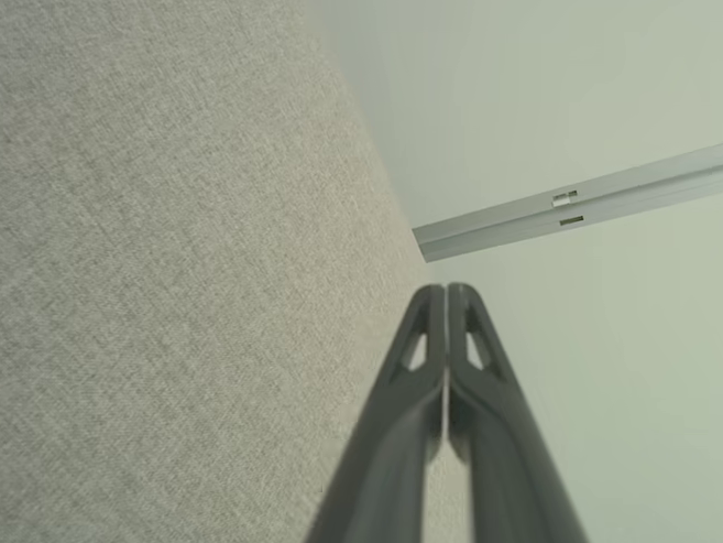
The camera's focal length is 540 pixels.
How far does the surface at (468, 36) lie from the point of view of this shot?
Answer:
About 0.618m.
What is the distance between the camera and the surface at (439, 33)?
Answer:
About 0.626m.
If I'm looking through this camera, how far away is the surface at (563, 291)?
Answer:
About 0.783m.
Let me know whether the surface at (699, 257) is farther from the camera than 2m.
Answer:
No.
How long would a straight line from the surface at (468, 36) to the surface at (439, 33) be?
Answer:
About 0.034m.
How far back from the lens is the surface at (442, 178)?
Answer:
About 0.745m.
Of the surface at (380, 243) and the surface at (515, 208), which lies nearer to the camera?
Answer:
The surface at (380, 243).
